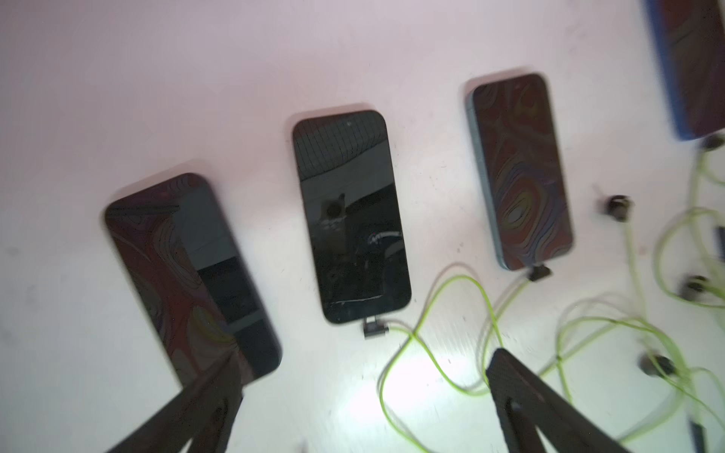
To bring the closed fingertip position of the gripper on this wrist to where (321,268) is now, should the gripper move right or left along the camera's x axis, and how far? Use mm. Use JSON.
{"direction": "left", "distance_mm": 31}

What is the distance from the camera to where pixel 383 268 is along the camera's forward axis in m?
0.195

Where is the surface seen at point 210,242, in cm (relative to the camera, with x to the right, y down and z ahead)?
(-10.7, 1.3, 17.7)

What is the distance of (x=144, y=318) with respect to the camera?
178 mm

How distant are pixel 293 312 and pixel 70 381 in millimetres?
153

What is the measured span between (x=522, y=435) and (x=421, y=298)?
126mm

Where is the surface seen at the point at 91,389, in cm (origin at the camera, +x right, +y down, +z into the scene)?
(-18.7, 10.8, 17.4)

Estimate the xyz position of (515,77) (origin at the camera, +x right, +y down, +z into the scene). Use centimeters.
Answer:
(12.3, -11.0, 20.4)

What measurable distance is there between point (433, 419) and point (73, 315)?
0.274 meters

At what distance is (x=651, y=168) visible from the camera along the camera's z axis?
0.232 m

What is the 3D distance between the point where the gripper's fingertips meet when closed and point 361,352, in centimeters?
11.4

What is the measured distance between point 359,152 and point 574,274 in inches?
8.41

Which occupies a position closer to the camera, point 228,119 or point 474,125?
point 228,119

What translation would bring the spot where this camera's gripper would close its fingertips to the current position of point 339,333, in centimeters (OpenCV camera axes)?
(-1.9, 3.1, 10.2)

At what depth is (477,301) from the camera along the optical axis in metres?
0.212

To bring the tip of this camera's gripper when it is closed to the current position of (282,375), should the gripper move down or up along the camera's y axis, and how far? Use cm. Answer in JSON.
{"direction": "down", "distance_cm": 5.8}

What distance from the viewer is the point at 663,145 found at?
233mm

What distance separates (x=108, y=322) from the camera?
0.573 ft

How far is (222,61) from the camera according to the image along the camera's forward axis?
0.601 feet

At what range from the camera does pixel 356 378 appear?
199 mm

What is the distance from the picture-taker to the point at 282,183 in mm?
190

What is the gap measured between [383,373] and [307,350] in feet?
0.208

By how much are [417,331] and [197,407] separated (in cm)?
16.5

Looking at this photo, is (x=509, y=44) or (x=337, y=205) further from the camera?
(x=509, y=44)
